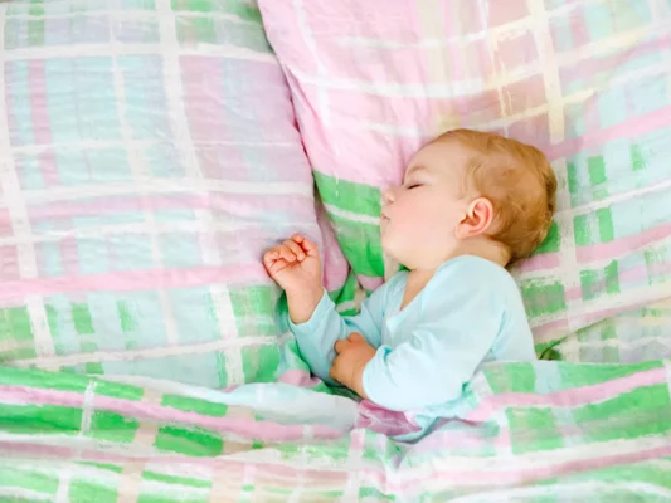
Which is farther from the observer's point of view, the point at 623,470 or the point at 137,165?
the point at 137,165

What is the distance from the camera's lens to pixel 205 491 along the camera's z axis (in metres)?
1.04

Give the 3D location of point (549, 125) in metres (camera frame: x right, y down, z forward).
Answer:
(0.33, -0.19, 1.37)

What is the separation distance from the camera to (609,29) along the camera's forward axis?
1363mm

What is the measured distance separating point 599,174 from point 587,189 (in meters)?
0.03

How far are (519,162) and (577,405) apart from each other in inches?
14.1

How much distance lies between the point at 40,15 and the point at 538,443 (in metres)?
0.92

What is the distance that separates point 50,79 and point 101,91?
0.07 meters

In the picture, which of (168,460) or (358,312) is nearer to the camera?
(168,460)

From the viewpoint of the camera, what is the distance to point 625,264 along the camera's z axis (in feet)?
4.29

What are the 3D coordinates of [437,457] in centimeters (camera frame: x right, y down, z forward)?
(12, 25, 108)

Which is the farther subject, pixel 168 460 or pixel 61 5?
pixel 61 5

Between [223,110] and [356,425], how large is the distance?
0.49m

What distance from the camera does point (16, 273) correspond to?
46.2 inches

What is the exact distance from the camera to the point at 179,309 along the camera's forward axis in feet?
3.98

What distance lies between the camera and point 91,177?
122 cm

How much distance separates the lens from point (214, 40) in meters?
1.35

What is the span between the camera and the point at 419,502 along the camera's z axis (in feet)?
3.47

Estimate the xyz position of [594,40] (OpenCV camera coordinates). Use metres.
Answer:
(0.39, -0.32, 1.36)

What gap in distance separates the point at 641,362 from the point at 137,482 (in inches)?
25.5

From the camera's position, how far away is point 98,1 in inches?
53.0
